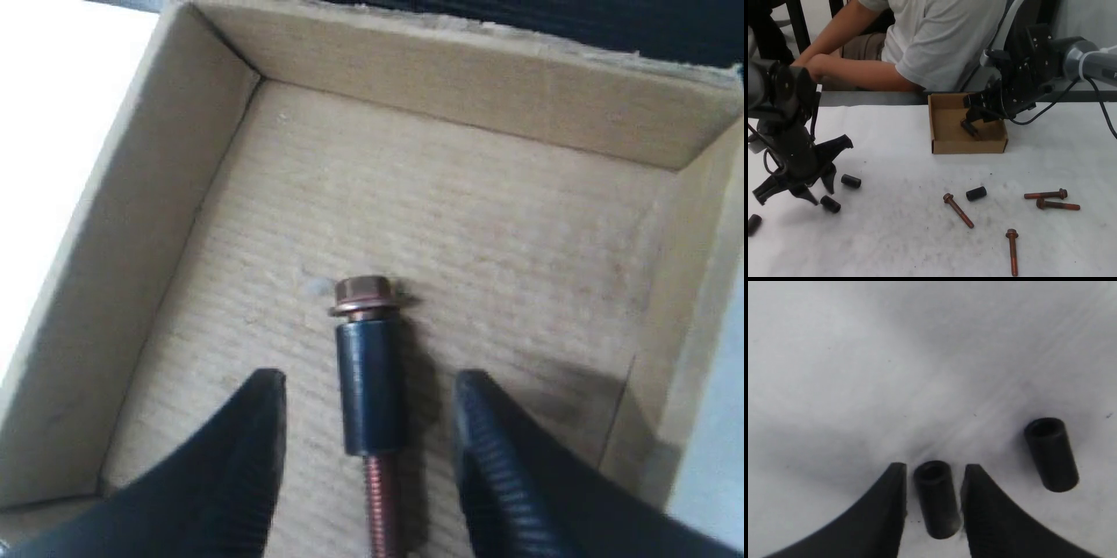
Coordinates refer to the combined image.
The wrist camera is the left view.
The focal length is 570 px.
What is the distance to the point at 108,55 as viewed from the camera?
0.226 m

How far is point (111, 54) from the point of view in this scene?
0.741 ft

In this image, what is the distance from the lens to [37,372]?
162 millimetres

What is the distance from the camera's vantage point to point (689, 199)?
0.457 feet

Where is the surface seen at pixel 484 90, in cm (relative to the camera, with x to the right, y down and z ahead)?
(2.9, -4.3, 15.2)

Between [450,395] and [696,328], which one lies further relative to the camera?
[450,395]

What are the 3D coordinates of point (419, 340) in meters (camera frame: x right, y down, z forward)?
(0.013, 0.025, 0.164)

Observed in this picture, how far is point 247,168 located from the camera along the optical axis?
0.636 feet

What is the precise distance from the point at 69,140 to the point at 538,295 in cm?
18.5

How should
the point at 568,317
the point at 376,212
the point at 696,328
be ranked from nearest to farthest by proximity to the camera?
1. the point at 696,328
2. the point at 568,317
3. the point at 376,212

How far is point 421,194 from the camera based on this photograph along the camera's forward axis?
0.567 ft

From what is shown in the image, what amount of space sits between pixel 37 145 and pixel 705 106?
9.03 inches

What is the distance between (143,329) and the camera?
0.188 metres

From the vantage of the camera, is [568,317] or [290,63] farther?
[290,63]

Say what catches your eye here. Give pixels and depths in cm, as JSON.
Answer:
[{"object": "box", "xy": [139, 232], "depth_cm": 18.0}]

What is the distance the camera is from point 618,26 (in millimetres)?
168

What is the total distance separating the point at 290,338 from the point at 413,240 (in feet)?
0.159
